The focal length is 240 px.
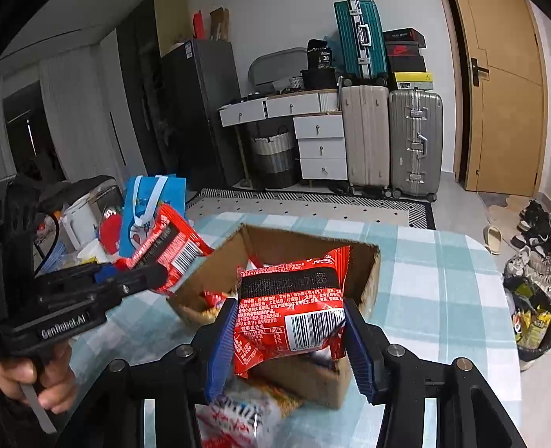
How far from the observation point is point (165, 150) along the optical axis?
7.905 feet

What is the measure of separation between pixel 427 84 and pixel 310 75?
0.784 metres

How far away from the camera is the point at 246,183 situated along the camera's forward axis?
219.6 centimetres

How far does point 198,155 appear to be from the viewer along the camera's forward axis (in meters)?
2.143

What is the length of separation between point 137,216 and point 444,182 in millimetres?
2086

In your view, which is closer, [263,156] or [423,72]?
[423,72]

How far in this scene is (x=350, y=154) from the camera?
5.056 ft

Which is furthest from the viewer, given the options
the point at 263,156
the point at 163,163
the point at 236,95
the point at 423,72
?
the point at 163,163

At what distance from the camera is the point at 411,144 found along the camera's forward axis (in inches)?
50.18

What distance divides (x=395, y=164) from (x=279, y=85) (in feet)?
3.801

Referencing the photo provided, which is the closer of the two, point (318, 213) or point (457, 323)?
point (457, 323)

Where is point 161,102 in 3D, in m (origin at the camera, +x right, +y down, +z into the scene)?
(-1.199, -1.294, 2.091)

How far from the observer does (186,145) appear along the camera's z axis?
2.166 m

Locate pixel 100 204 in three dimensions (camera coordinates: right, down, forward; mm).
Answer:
(-1245, -171, 1378)

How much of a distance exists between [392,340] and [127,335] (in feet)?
1.338

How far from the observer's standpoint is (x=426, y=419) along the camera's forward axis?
0.145 meters

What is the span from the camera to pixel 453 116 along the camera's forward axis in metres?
1.395

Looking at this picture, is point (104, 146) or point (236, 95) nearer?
point (236, 95)

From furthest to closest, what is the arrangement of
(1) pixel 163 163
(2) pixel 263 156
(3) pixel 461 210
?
(1) pixel 163 163 > (2) pixel 263 156 > (3) pixel 461 210

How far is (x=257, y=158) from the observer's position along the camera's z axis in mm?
1920

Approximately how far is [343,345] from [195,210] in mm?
1991

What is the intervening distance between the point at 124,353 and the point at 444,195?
192.7cm

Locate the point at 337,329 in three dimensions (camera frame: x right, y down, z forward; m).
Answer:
(0.027, 0.046, 0.096)
